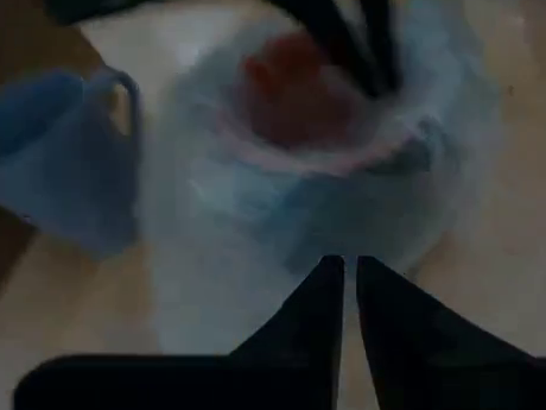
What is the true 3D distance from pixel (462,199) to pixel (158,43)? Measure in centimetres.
Approx. 38.7 centimetres
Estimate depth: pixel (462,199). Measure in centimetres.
Approx. 21.7 centimetres
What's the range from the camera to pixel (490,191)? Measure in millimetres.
Approx. 214 millimetres
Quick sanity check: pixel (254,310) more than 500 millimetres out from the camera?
No
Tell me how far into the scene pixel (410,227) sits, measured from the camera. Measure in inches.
Approx. 8.5 inches
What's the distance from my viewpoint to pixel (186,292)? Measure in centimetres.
Approx. 24.1 centimetres
